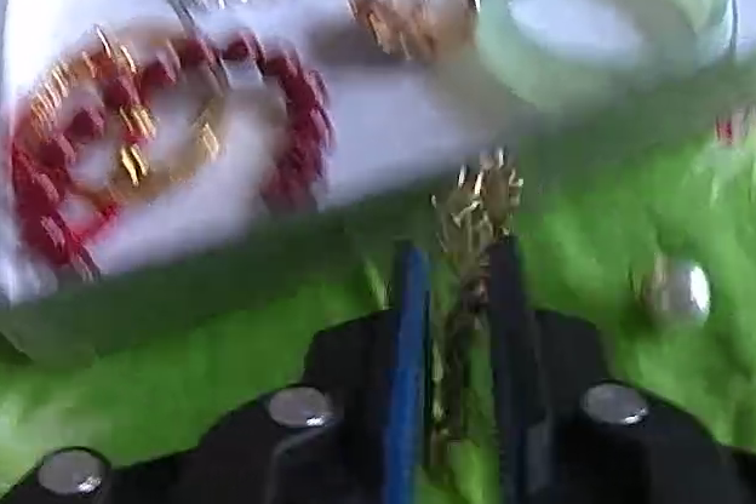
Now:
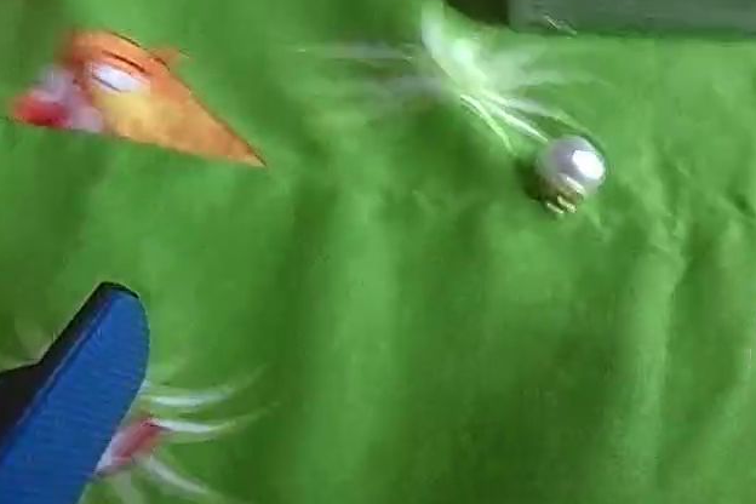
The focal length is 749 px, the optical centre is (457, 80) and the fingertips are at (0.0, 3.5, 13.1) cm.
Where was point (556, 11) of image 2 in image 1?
[83, 339]
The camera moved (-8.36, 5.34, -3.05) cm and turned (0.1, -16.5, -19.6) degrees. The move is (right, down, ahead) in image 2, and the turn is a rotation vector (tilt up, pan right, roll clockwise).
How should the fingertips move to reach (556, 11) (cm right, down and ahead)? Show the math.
Match in image 1: (83, 339)
Lens distortion: too large to triangulate
Depth ≈ 19.6 cm
Right of the camera = (x - centre x) · depth / focal length = (556 - 457) · 19.6 / 749 = 2.6 cm
Down from the camera = (y - centre y) · depth / focal length = (11 - 80) · 19.6 / 749 = -1.8 cm
From the fingertips = (right, down, depth) - fingertips = (2.6, -1.8, 19.6) - (0.0, 3.5, 13.1) = (2.6, -5.3, 6.5) cm
Would the fingertips close on that exact spot? no
